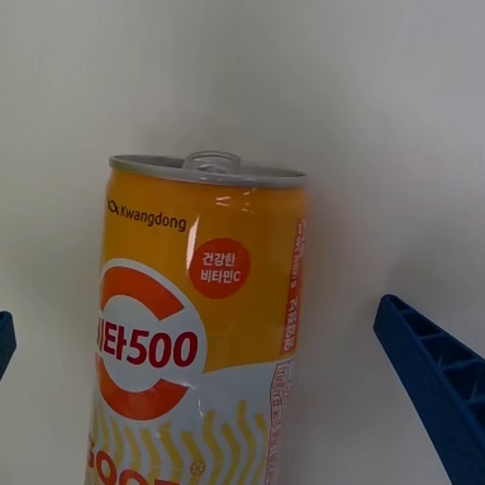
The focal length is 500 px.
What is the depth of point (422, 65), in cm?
13.3
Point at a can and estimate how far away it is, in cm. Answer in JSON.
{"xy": [200, 286], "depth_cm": 10.6}
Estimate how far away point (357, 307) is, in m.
0.143
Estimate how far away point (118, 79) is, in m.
0.171
